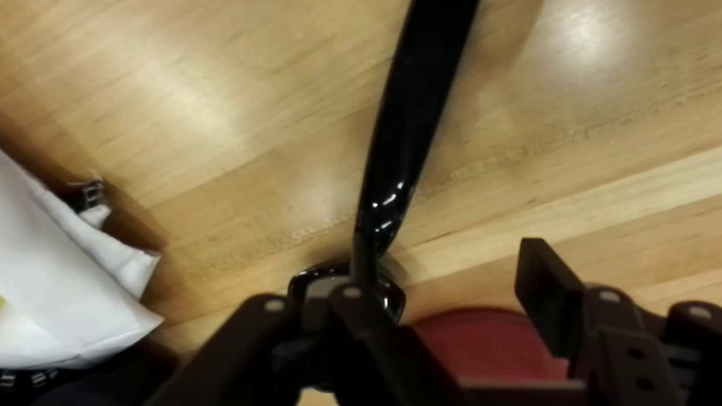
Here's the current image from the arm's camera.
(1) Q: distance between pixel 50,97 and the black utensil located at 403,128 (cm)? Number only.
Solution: 13.7
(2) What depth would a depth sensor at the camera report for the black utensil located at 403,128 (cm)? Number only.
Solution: 17.3
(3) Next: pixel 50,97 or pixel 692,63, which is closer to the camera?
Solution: pixel 692,63
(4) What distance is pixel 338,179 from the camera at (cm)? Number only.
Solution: 21.1
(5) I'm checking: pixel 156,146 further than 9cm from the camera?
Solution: Yes
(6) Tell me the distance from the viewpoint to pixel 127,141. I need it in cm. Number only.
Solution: 20.4
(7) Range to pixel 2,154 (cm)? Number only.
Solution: 19.7
